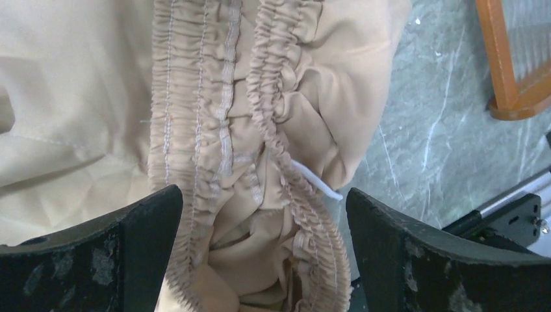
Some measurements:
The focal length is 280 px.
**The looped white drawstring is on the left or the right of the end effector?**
right

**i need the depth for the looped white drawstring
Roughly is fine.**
about 17 cm

